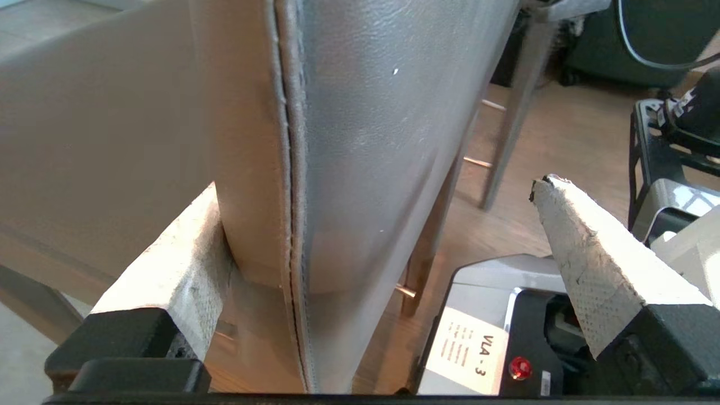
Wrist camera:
In this picture, how far from the camera is the spot at (486,285), in inches? Answer in a sentence.
The depth is 23.7 inches.
